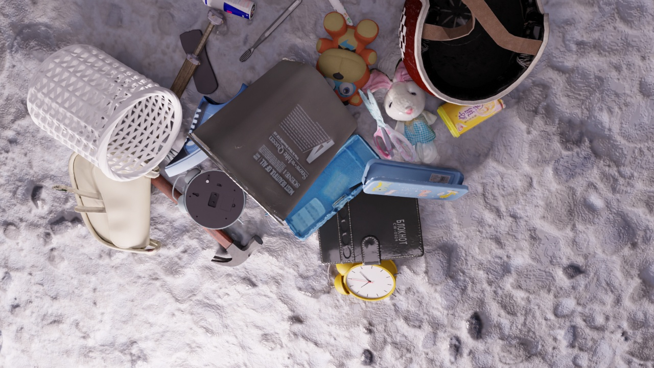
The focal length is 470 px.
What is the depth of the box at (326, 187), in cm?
90.0
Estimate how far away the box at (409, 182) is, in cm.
88.9
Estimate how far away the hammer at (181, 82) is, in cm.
92.1
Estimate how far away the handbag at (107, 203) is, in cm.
96.5
